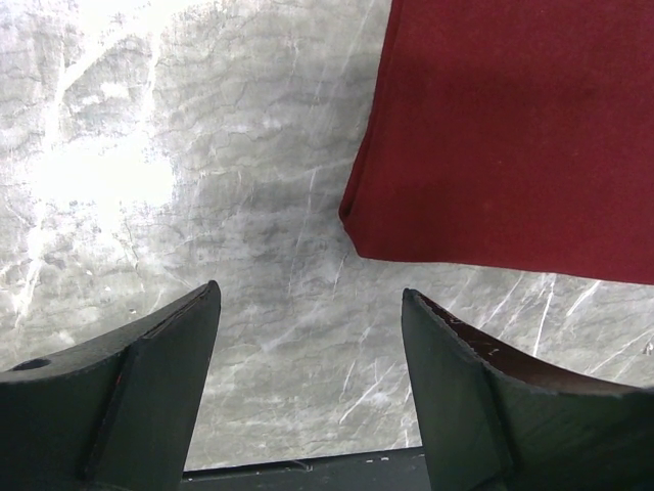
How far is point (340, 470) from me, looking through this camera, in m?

Somewhere near 0.265 meters.

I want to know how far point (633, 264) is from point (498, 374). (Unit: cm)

It's about 20.7 centimeters.

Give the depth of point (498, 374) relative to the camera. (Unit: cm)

Close to 7.2 centimeters.

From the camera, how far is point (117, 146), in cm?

About 15.8 centimeters from the camera.

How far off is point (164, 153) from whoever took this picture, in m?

It's 0.162 meters away.

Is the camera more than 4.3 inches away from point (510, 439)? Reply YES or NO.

NO

